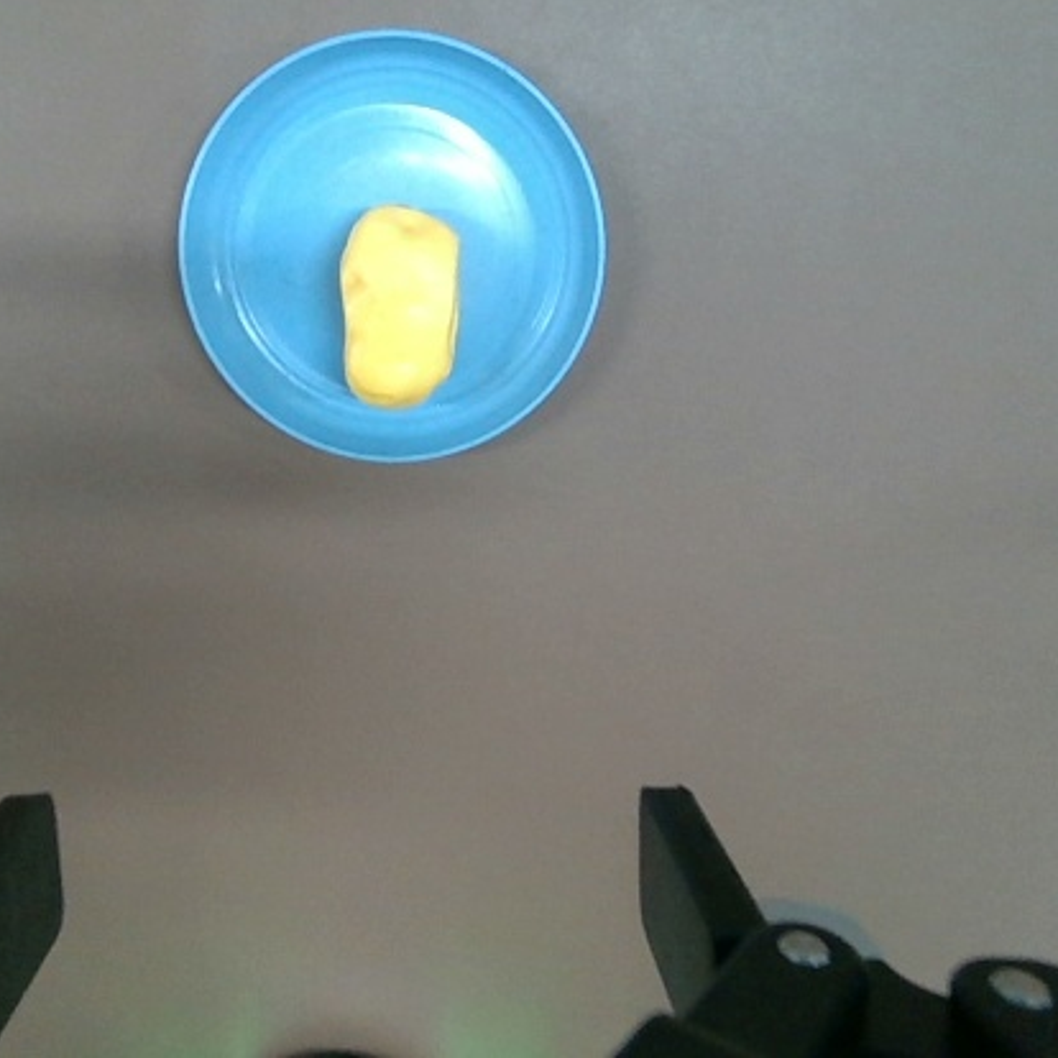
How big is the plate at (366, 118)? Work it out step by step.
Real size ≈ 19.8 cm
Edges: (392, 31), (392, 461)
Size in pixels = 461 − 31 = 430 px
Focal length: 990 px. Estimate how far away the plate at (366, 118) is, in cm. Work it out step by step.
Distance from the camera = focal length × real size / size in pixels = 990 × 19.8 / 430 = 45.6 cm
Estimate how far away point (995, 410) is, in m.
0.49
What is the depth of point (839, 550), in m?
0.51
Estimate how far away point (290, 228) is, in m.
0.47
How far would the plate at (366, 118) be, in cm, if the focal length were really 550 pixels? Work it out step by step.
Distance from the camera = focal length × real size / size in pixels = 550 × 19.8 / 430 = 25.3 cm
